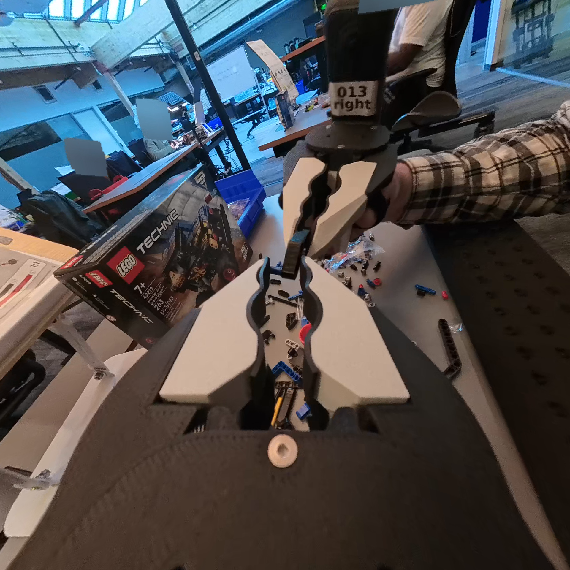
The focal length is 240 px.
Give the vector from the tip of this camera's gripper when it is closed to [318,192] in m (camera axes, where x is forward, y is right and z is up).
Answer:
(0.046, 0.027, 0.061)

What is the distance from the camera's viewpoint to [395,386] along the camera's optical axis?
0.215ft

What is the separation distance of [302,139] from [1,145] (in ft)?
21.780

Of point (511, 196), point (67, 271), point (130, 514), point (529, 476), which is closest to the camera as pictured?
point (130, 514)

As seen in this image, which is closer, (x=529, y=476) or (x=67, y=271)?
(x=529, y=476)

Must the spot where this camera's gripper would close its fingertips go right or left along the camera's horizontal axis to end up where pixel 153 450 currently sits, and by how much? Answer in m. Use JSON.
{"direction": "left", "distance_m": 0.029}

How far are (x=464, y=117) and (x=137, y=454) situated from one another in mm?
664

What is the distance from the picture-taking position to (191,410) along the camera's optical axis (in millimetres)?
60

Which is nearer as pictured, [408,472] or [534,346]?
[408,472]

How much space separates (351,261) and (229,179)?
17.70 inches

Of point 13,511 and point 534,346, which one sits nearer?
point 534,346

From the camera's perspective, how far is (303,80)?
11.610 ft

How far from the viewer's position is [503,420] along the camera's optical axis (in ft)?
0.615

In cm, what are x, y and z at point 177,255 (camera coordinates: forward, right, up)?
(31.6, -14.2, 3.9)

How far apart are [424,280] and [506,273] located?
0.078m

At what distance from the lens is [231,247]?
0.440m

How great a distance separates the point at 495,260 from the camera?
0.874ft

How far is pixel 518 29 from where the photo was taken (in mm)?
2804

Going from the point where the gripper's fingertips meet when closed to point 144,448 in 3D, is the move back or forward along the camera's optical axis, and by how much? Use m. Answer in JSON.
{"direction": "back", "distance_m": 0.099}

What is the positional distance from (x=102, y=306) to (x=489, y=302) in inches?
16.07

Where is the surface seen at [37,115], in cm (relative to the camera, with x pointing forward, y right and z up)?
(494.5, -511.1, 350.2)

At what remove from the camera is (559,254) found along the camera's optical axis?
1.040m

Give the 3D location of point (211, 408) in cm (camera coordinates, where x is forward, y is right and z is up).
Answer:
(6.2, -1.9, -3.2)

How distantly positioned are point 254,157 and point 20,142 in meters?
4.830

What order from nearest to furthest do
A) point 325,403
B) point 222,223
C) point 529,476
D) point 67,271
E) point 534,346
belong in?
point 325,403 → point 529,476 → point 534,346 → point 67,271 → point 222,223

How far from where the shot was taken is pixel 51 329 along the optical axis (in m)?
2.346

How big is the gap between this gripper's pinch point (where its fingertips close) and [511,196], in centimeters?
29.9
